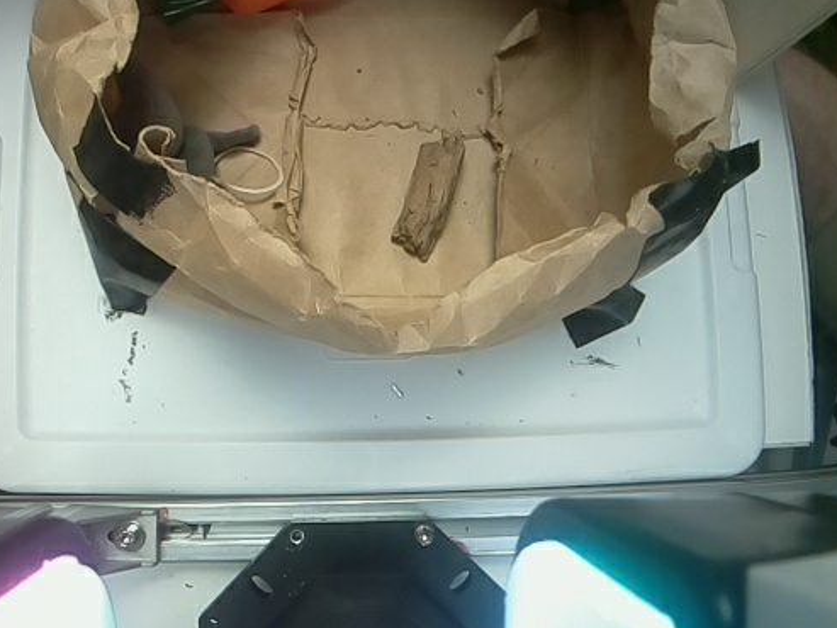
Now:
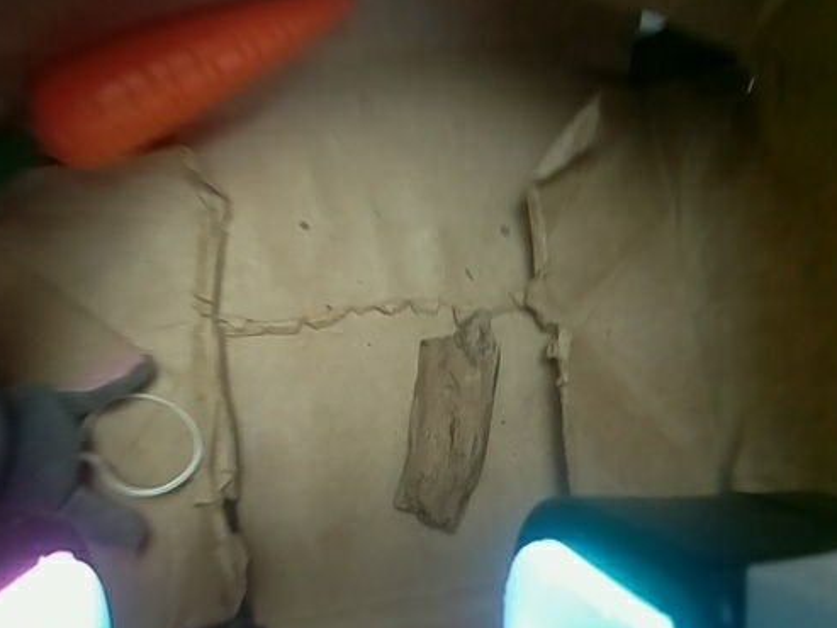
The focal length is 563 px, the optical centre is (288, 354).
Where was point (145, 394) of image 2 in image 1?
[252, 148]
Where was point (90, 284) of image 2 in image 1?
[228, 84]
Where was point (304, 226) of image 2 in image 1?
[359, 71]
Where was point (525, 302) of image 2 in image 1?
[486, 130]
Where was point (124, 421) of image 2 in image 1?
[237, 164]
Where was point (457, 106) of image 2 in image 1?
[461, 15]
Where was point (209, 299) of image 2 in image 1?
[298, 100]
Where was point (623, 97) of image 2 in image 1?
[562, 21]
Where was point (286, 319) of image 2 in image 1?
[341, 121]
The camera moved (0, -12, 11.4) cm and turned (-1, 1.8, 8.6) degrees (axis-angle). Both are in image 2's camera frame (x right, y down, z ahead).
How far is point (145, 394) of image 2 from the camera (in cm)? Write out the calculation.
Match in image 1: (252, 148)
Lens distortion: small
With the camera's turn undone = (252, 148) rotated by (1, -1.8, -8.6) degrees = (202, 145)
Parallax in y = 145 - 394 = -249 px
Pixels from centre = 145 - 354 = -209 px
Depth = (focal length * move down - pixels from centre * move ahead) / parallax = (563 * (-12) - (-209) * 11.4) / (-249) = (-6756 - (-2382.6)) / (-249) = -4373.4 / (-249) = 17.6 cm
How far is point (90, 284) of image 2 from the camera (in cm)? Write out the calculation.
Match in image 1: (228, 84)
Lens distortion: small
With the camera's turn undone = (228, 84) rotated by (1, -1.8, -8.6) degrees = (168, 84)
Parallax in y = 84 - 284 = -200 px
Pixels from centre = 84 - 354 = -270 px
Depth = (focal length * move down - pixels from centre * move ahead) / parallax = (563 * (-12) - (-270) * 11.4) / (-200) = (-6756 - (-3078)) / (-200) = -3678 / (-200) = 18.4 cm
